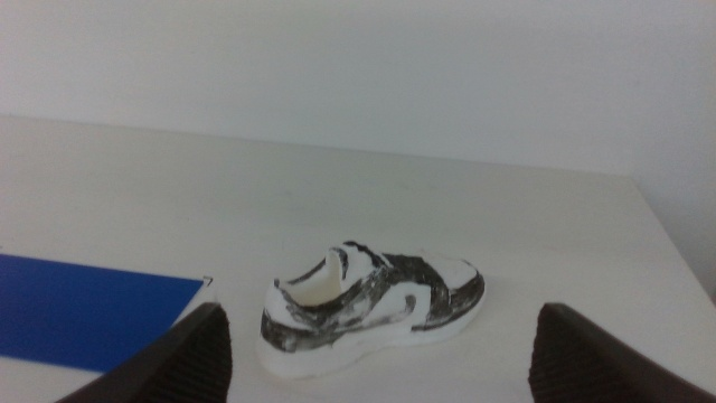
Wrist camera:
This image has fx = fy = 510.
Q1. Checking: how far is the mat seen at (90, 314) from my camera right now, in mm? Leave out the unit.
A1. 365

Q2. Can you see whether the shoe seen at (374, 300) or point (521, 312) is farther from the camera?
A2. point (521, 312)

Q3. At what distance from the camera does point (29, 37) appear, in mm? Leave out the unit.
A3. 644

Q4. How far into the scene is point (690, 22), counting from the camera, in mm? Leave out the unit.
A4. 541

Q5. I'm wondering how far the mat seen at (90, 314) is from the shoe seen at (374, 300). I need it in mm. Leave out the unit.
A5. 206

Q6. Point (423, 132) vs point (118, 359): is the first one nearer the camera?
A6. No

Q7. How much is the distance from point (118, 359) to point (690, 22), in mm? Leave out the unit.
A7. 626

